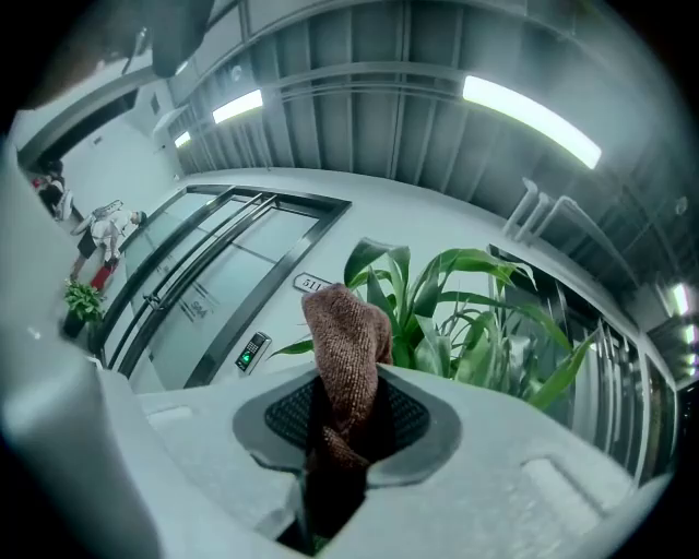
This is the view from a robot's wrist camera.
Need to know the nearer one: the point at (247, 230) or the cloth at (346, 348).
The cloth at (346, 348)

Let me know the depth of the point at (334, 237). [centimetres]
107.5 centimetres

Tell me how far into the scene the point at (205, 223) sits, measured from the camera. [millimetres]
1415 millimetres

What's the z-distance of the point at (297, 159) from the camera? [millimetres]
1928 millimetres

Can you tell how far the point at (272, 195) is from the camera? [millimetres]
1476 millimetres

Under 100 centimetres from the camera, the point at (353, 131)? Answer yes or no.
No

